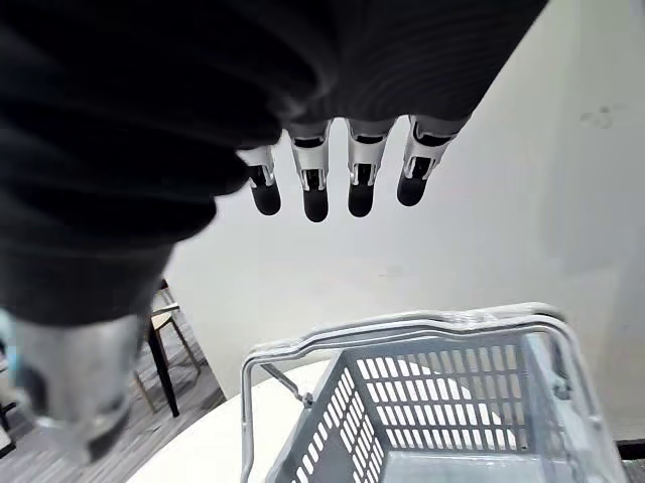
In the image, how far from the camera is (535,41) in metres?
0.461

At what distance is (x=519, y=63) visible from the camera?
0.477 m

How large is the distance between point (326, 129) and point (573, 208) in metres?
0.606

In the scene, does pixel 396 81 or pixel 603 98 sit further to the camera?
pixel 603 98

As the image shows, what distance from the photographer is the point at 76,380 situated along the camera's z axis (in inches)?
3.94

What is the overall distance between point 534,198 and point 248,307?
0.695 m

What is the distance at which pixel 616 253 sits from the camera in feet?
1.754

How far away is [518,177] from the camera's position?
1.786 feet

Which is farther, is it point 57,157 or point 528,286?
point 528,286

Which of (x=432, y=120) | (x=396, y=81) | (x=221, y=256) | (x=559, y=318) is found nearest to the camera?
(x=396, y=81)

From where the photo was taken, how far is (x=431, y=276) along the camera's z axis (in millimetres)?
652

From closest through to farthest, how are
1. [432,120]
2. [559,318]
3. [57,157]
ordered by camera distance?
[57,157] < [432,120] < [559,318]

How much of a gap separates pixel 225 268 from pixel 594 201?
78.7cm

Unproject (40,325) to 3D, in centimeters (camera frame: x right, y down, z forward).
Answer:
(-6.7, 1.8, 7.4)

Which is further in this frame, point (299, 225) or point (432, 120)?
point (299, 225)

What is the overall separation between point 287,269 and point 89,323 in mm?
667

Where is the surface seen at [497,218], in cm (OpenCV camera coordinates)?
(34.7, -6.5, 57.7)

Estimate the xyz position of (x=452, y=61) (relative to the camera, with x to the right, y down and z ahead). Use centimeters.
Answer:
(3.1, -4.3, 6.9)

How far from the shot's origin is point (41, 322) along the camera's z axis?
0.241ft

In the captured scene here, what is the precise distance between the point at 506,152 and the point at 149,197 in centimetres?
61.6

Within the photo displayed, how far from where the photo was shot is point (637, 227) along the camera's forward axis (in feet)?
1.681

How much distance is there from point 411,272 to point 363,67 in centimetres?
63.0

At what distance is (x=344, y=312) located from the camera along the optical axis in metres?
0.752
